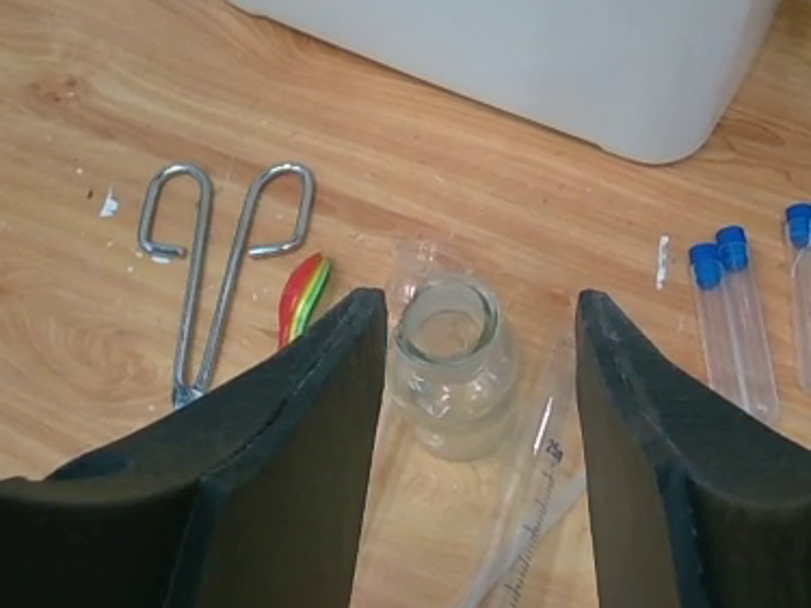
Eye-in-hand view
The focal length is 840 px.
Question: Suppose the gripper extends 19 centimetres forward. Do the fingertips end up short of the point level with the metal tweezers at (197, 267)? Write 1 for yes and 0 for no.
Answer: 0

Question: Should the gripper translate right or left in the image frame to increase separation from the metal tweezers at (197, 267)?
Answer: right

